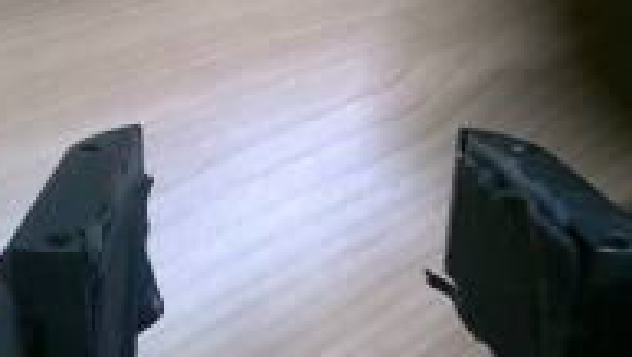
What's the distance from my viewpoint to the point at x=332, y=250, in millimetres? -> 185 millimetres
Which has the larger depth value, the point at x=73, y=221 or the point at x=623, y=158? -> The point at x=623, y=158
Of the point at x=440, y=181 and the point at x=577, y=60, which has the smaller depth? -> The point at x=440, y=181
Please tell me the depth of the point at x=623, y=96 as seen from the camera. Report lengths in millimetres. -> 248 millimetres
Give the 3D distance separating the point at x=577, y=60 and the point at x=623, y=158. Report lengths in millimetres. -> 37 millimetres
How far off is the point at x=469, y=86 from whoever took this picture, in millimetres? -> 226 millimetres
